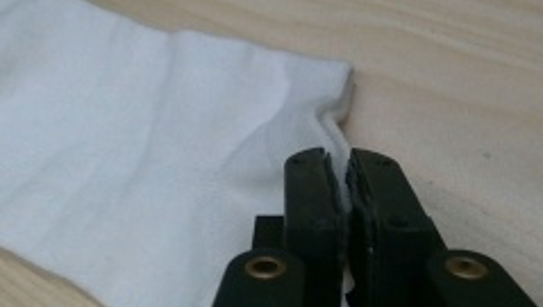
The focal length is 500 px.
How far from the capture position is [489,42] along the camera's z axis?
0.455 feet

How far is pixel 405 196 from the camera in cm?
8.0

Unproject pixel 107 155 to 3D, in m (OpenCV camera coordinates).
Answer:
(-0.043, 0.001, 0.131)

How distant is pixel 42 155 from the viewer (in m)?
0.139

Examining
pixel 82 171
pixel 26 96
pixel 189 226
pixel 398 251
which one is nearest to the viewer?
pixel 398 251

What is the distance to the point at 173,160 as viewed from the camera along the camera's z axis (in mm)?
122

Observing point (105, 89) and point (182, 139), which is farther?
point (105, 89)

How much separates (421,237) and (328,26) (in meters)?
0.097

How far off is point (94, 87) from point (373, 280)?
0.107 metres

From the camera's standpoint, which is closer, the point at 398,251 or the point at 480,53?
the point at 398,251

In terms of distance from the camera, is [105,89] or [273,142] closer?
[273,142]

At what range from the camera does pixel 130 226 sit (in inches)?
4.55

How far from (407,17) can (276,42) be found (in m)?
0.041

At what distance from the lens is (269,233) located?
0.273 feet

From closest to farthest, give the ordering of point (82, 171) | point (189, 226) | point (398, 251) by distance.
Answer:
1. point (398, 251)
2. point (189, 226)
3. point (82, 171)

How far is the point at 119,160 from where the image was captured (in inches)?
5.08

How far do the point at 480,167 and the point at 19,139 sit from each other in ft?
0.416

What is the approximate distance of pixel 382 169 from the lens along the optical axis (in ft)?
0.290

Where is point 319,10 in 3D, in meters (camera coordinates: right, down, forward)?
(0.015, -0.045, 0.156)

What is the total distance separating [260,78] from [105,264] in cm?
6.2

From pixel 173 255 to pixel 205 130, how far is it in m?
0.034

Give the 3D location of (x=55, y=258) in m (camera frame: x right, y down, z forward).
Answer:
(-0.057, 0.028, 0.134)

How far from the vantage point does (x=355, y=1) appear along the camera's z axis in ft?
0.509
